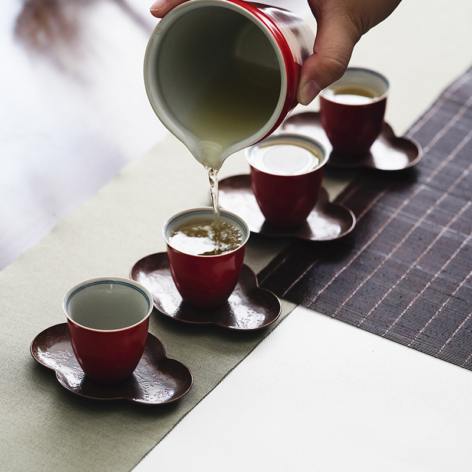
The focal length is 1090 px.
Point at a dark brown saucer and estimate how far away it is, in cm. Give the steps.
Position in the image: (134, 389)
Edges: (31, 353), (190, 387)
Apparent size = √((190 - 31)² + (387 - 353)²) = 163 px
Physical size ≈ 11.3 cm
Depth = focal length × physical size / apparent size = 1090 × 11.3 / 163 = 75.6 cm
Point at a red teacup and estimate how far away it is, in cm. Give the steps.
Position in the image: (107, 326)
Edges: (107, 277), (108, 383)
Apparent size = √((108 - 107)² + (383 - 277)²) = 106 px
Physical size ≈ 7.2 cm
Depth = focal length × physical size / apparent size = 1090 × 7.2 / 106 = 74.0 cm
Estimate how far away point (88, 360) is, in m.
0.725
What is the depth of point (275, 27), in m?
0.711
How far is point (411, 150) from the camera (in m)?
1.020
